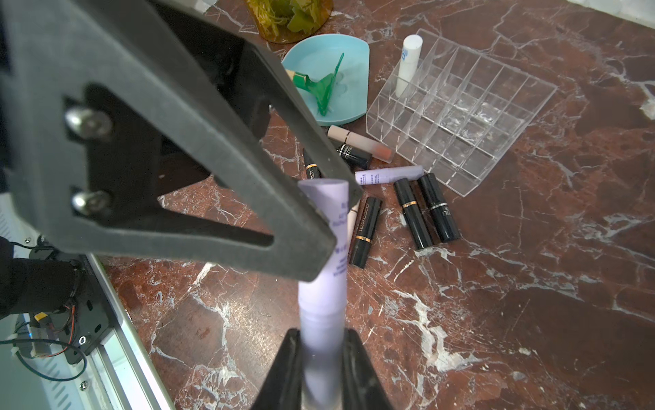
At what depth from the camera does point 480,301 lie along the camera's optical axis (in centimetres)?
24.0

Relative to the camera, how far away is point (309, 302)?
0.250 feet

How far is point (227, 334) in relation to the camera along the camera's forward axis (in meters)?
0.280

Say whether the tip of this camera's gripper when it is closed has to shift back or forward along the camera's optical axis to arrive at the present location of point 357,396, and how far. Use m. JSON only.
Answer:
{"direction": "back", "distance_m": 0.032}

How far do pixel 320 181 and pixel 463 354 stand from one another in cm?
25.7

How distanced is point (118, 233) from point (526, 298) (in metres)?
0.325

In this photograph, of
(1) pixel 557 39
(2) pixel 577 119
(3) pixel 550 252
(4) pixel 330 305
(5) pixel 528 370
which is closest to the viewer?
(4) pixel 330 305

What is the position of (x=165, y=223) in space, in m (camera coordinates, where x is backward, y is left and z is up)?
(-0.070, 0.046, -0.005)

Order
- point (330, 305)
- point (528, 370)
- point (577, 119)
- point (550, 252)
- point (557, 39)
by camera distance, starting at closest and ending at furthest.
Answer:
point (330, 305) → point (528, 370) → point (550, 252) → point (577, 119) → point (557, 39)

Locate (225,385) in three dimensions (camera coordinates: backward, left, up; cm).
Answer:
(-26.4, 10.8, -19.2)

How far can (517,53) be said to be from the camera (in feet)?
1.019

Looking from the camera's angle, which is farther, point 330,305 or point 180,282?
point 180,282

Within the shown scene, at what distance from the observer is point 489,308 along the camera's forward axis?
0.237 meters

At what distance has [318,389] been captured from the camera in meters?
0.080

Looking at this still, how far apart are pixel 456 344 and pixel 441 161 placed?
7.49 inches

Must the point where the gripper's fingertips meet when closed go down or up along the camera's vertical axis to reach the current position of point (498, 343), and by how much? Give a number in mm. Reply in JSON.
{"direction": "down", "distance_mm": 75}

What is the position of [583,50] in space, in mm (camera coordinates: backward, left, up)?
(-294, -337, 186)

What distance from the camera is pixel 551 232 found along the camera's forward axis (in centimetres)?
24.5

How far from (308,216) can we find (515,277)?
0.925ft

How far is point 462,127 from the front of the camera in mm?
273

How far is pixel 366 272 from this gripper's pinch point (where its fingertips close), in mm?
184

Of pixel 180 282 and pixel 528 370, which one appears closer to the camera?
pixel 528 370

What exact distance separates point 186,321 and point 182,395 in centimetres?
7.5

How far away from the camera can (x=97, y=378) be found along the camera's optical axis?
29.3 centimetres

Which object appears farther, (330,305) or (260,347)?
(260,347)

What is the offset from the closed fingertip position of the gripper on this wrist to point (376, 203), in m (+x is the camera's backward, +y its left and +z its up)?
(-0.178, -0.067, 0.054)
